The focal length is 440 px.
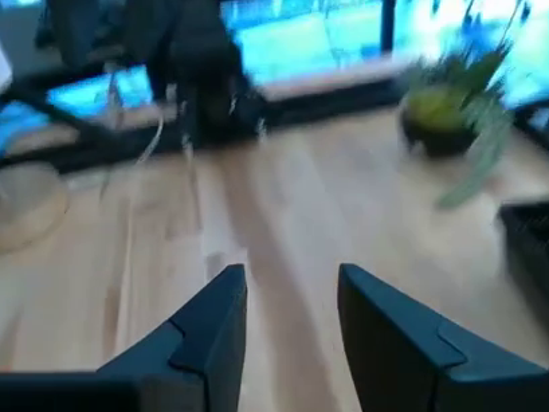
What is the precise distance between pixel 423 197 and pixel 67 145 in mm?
522

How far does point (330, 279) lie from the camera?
1.377 feet

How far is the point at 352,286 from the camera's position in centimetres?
9.3

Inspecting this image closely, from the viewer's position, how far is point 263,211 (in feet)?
1.672

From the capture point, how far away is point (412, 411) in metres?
0.069

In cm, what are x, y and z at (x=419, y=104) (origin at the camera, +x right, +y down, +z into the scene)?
(17.1, -12.1, 52.5)

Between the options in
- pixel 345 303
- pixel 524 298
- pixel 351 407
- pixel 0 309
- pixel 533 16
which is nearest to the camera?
pixel 345 303

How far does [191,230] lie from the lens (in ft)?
1.632

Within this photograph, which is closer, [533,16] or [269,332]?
[269,332]

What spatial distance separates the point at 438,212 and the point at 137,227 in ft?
1.124

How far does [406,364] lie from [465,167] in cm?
51.4

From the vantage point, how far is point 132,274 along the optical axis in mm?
454

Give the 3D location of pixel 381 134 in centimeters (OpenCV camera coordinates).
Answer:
(14.9, -9.9, 61.5)

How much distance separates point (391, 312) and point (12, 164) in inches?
27.99

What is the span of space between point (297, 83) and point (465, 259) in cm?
44.0

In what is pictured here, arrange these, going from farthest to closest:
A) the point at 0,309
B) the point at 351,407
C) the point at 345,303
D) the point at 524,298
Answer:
the point at 0,309 > the point at 524,298 > the point at 351,407 > the point at 345,303

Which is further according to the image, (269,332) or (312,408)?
(269,332)

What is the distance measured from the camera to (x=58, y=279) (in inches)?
18.11

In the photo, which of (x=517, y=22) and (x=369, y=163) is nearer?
(x=369, y=163)

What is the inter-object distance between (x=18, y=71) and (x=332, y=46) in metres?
2.670

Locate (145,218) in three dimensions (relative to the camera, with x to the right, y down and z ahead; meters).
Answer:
(-0.158, 0.015, 0.526)

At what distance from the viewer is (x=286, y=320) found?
1.275 feet

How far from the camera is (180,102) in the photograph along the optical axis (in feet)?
2.204
